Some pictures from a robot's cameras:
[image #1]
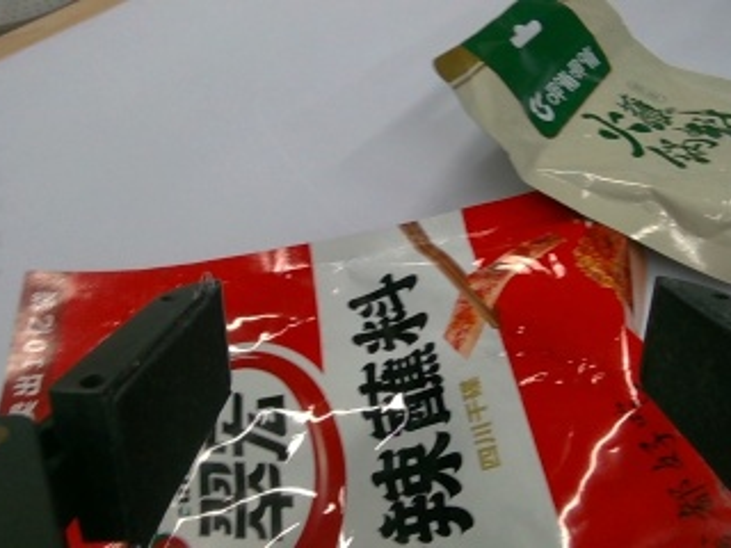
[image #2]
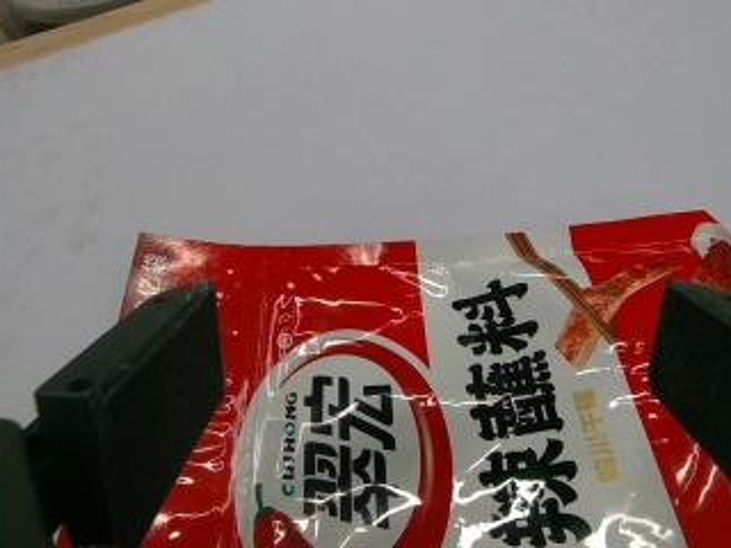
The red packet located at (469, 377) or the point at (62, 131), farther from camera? the point at (62, 131)
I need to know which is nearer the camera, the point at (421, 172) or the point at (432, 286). the point at (432, 286)
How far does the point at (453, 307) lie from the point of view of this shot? 17.6 centimetres
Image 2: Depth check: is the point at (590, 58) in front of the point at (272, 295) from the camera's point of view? no
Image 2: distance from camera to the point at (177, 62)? 30.6 centimetres
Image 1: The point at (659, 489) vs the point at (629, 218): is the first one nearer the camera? yes
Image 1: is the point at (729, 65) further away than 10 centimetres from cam yes
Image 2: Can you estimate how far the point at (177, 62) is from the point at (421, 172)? 18.2 centimetres
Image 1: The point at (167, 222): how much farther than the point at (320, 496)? 7.6 centimetres
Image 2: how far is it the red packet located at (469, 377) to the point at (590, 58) 21.6 centimetres
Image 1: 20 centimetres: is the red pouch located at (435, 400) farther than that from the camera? no
